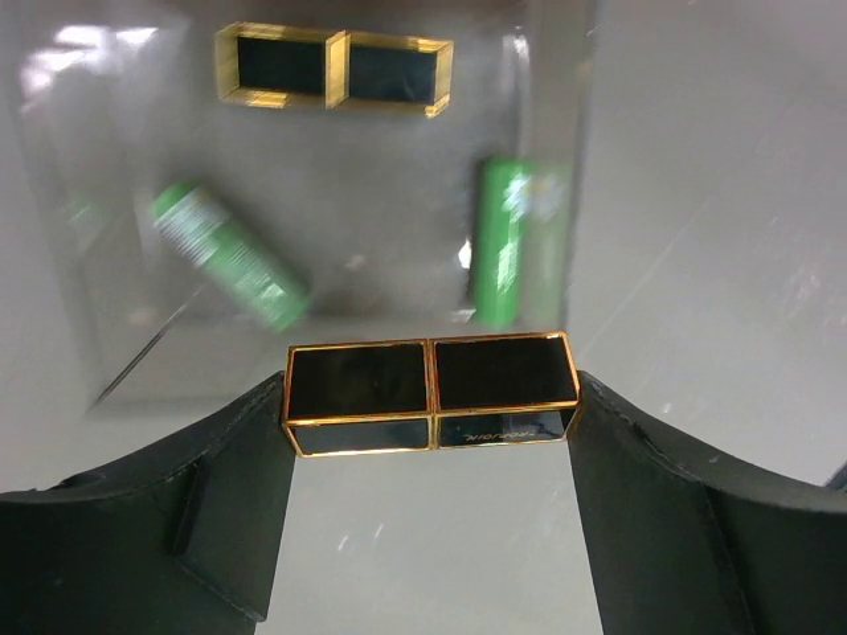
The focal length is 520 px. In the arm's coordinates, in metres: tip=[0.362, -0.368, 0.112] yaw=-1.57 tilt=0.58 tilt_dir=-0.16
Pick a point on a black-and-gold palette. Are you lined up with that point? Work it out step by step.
Black-and-gold palette: at (410, 396)
Spot straight below the gripper: (433, 384)
Offset right in the image ≈ -0.007 m
Offset up in the image ≈ 0.005 m (measured parallel to the ground, though from here the point appears below the landing spot)
Image right, in the arm's axes = (cos(yaw), sin(yaw)) = (cos(-1.57), sin(-1.57)) = (0.001, -1.000)
Image up, in the arm's axes = (-sin(yaw), cos(yaw)) = (1.000, 0.001)
Move = offset right × image right + offset up × image up = -0.007 × (0.001, -1.000) + 0.005 × (1.000, 0.001) = (0.005, 0.007) m
New position = tip + move = (0.362, -0.368) + (0.005, 0.007) = (0.367, -0.361) m
Length of the move = √(0.005² + 0.007²) = 0.009 m
Lined up (within 0.02 m)? 0.009 < 0.02, so yes
